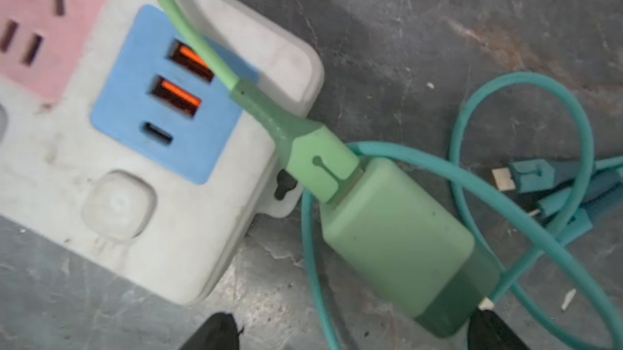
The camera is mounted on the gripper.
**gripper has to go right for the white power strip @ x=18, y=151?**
No

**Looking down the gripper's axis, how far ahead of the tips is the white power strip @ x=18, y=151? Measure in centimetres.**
About 1.6 cm

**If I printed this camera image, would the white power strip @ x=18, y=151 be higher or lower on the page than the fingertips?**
Higher

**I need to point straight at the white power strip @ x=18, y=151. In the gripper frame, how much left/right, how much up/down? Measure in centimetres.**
8.5 cm to the left and 4.4 cm up

